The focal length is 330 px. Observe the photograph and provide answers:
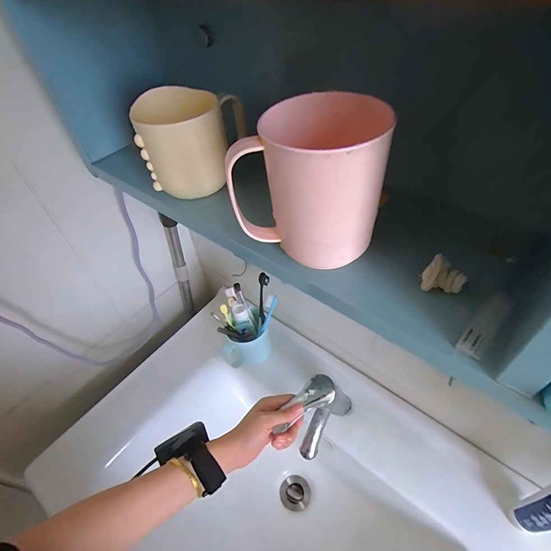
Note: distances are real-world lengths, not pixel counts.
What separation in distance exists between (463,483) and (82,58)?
0.74 m

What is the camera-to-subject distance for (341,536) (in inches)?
22.60

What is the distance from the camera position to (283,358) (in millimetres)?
642

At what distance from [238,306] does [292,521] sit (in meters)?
0.40

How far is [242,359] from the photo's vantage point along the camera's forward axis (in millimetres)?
635

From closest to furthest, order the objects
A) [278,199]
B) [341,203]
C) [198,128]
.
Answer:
[341,203] < [278,199] < [198,128]

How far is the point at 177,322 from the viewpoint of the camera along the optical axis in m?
0.76

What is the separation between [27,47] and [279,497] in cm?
77.1

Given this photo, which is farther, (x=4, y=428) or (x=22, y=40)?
(x=4, y=428)

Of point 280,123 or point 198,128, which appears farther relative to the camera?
point 198,128

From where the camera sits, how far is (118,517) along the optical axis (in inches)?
13.81

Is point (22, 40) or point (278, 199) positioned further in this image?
point (22, 40)

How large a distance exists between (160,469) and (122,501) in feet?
0.16

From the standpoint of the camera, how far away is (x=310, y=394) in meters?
0.48

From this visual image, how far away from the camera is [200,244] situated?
73.9 cm

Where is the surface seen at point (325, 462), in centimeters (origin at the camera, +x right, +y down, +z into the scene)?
(10.0, 37.1, 66.1)

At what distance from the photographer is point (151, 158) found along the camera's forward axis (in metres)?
0.30

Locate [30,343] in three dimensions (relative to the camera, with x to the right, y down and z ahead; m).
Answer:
(-0.366, 0.101, 0.496)

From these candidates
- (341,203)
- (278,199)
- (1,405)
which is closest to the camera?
(341,203)

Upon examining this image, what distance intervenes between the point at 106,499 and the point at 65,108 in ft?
1.68

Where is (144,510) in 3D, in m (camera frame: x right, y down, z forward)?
(-0.143, 0.258, 0.364)

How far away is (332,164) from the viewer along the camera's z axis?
7.03 inches

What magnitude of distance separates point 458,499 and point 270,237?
501mm
